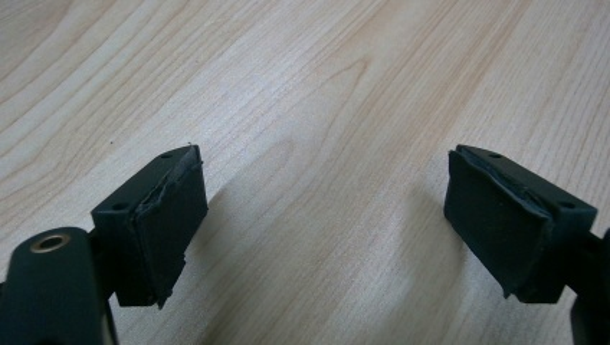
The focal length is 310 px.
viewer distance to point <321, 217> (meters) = 0.100
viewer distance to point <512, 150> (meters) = 0.110
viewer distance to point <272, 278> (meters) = 0.092
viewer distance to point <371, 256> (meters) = 0.094
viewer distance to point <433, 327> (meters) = 0.086
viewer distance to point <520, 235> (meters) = 0.066
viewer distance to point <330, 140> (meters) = 0.111
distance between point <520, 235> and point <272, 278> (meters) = 0.064
